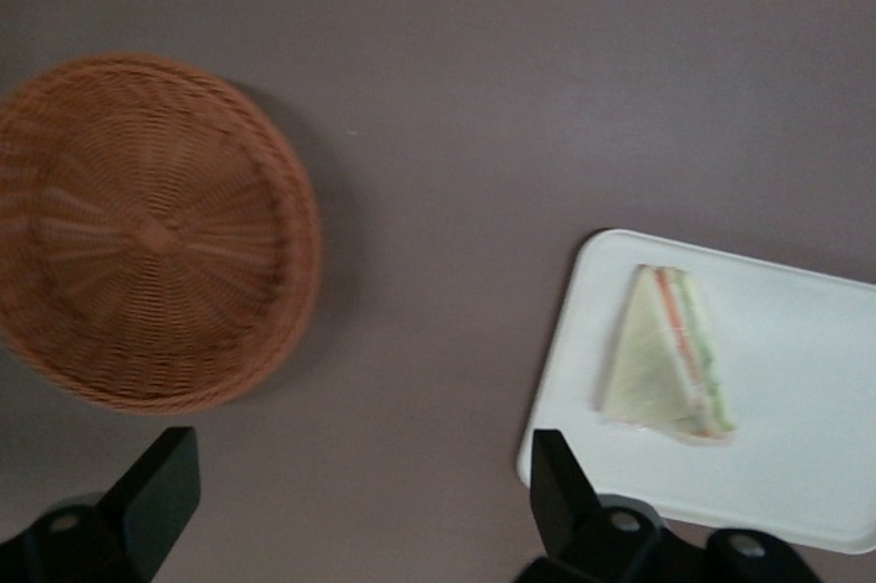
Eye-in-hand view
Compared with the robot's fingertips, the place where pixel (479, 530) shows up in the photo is lower.
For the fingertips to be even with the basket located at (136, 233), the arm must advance 33.2 centimetres.
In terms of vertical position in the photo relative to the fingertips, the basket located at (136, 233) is further up.
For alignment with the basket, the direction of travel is left.
